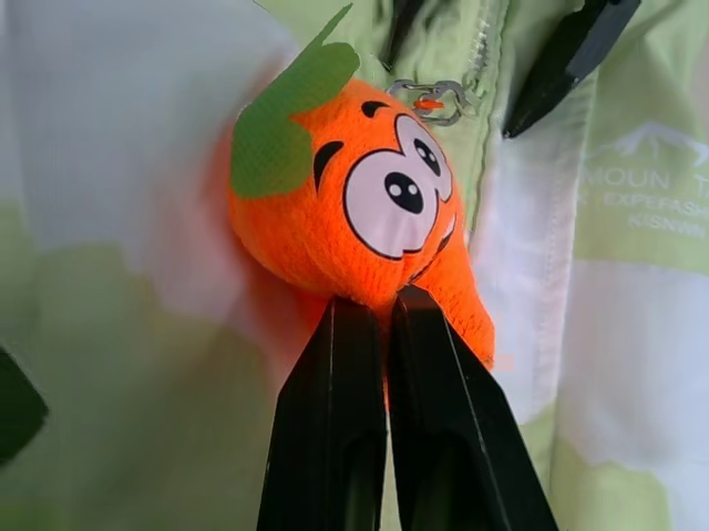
Depth-wise, the spot at pixel x=203, y=75 or the spot at pixel x=418, y=370: which comes first? The spot at pixel x=418, y=370, by the look of it.
Which of these is closer to the viewer: the spot at pixel x=575, y=75 or the spot at pixel x=174, y=313? Looks like the spot at pixel x=174, y=313.
Of the spot at pixel x=569, y=402 and the spot at pixel x=365, y=388, which is a longer way from the camera? Probably the spot at pixel x=569, y=402.
Please compute the straight-line distance between the spot at pixel x=203, y=75 and the spot at pixel x=174, y=313. About 2.3 in.
Where along the depth axis is the spot at pixel x=431, y=173, counting from the camera? The depth is 3.8 in.
What's the as-the-crow-flies distance from the spot at pixel x=365, y=388 to the spot at pixel x=431, y=173? About 2.0 in.
